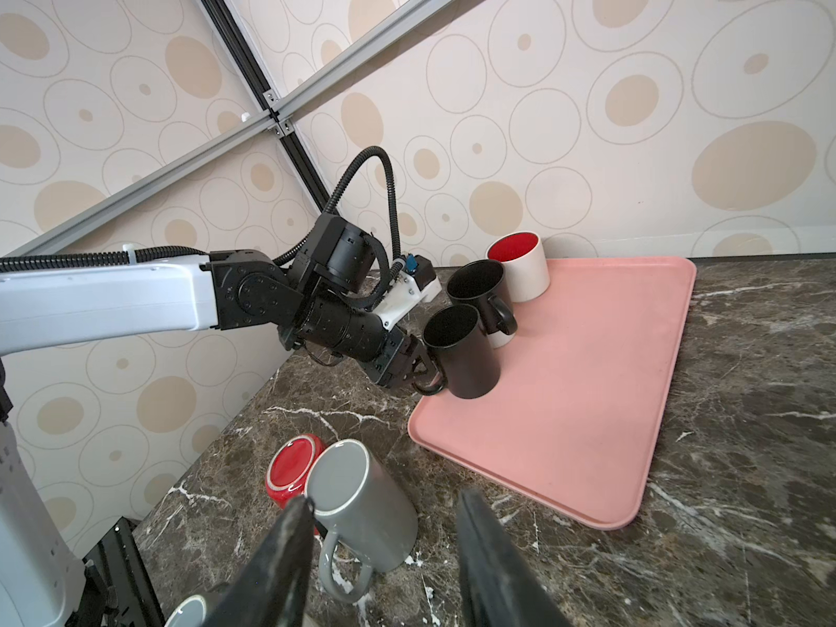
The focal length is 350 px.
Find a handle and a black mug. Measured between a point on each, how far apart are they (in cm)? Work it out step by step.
Handle: at (508, 323), depth ≈ 45.6 cm
Black mug: at (466, 382), depth ≈ 46.3 cm
Difference across the image ≈ 9.0 cm
Depth difference = 46.3 − 45.6 = 0.7 cm
Distance = √(difference across the image² + depth difference²) = √(9.0² + 0.7²) = 9.0 cm
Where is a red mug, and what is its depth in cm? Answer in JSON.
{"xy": [296, 455], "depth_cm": 43.5}
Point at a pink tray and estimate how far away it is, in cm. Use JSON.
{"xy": [557, 434], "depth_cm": 39.1}
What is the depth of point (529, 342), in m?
0.506
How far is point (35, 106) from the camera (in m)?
0.550
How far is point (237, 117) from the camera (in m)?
0.772
